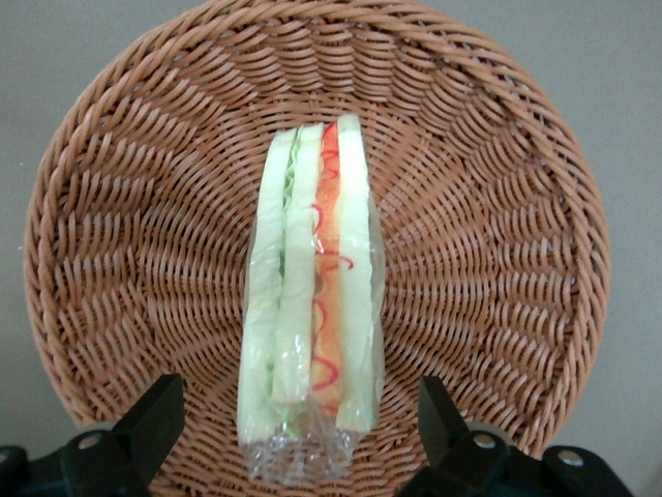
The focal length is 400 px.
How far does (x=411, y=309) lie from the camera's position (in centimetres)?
24.3

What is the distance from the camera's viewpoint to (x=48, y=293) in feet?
0.67

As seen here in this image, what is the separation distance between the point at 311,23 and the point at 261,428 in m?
0.17

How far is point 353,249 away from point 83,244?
15.6cm

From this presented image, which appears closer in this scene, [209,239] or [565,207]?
[565,207]

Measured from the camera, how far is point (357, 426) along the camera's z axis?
0.433 feet

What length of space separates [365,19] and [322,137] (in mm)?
54

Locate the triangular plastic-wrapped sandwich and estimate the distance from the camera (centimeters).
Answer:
[309, 291], 14.5 centimeters

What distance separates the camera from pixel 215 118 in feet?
0.73

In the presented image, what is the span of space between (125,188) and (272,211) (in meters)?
0.11

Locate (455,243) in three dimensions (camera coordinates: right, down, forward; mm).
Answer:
(71, -6, 234)

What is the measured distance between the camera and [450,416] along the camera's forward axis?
0.12 meters

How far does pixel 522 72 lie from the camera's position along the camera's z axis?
17.7cm

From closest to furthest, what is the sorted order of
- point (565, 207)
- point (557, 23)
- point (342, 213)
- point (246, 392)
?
point (246, 392) → point (342, 213) → point (565, 207) → point (557, 23)

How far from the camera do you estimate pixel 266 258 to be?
15.5 centimetres

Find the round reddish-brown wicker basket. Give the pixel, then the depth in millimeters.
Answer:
(497, 259), 237 millimeters

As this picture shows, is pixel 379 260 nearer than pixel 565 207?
Yes

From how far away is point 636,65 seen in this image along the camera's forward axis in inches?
9.03

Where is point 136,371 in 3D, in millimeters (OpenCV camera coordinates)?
(-119, 71, 240)
